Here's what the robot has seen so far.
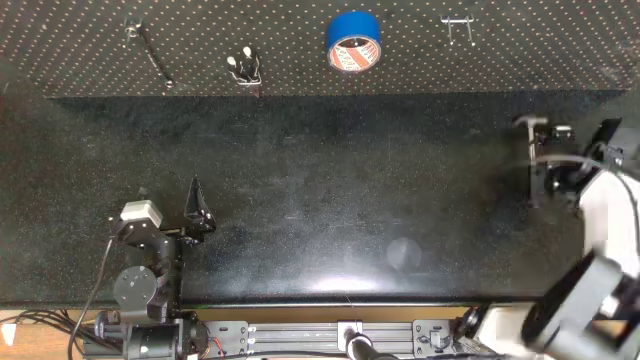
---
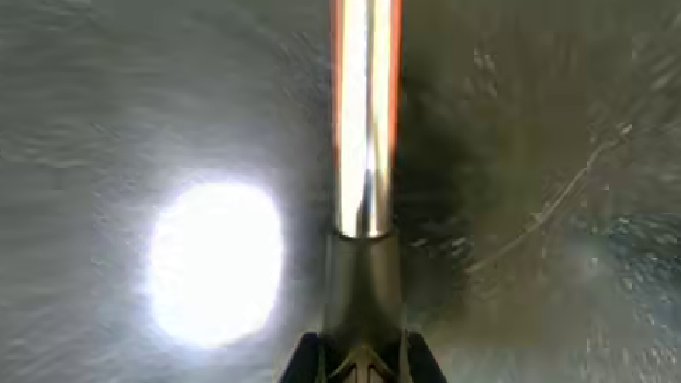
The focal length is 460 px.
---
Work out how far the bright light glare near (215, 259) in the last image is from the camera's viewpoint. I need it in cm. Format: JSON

{"result_cm": 11.3}

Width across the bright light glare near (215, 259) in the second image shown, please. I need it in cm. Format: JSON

{"result_cm": 3.4}

